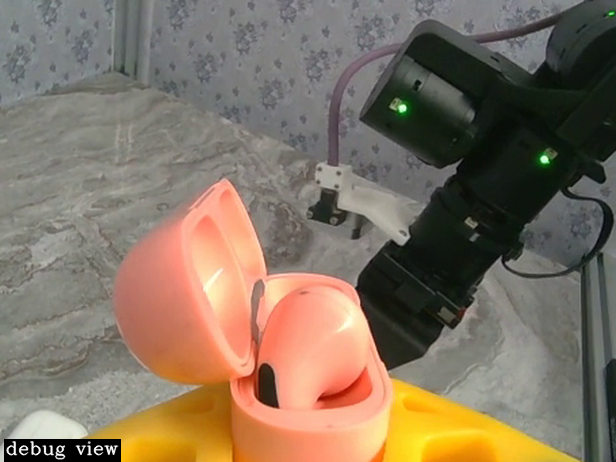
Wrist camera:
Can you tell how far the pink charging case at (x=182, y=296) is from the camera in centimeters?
5.9 cm.
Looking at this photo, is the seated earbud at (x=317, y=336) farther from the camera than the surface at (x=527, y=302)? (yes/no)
No.
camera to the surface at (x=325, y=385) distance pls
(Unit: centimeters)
7.1 cm.
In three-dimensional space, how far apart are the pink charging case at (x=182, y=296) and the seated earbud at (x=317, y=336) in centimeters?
2.0 cm.
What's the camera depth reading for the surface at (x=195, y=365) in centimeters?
6.3 cm.
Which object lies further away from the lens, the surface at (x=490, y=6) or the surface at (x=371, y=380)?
The surface at (x=490, y=6).
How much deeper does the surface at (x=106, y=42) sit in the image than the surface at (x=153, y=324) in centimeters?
73.1 cm.
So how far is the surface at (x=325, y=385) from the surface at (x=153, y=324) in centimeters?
2.4 cm.
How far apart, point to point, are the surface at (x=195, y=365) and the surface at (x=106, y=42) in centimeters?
84.3 cm.
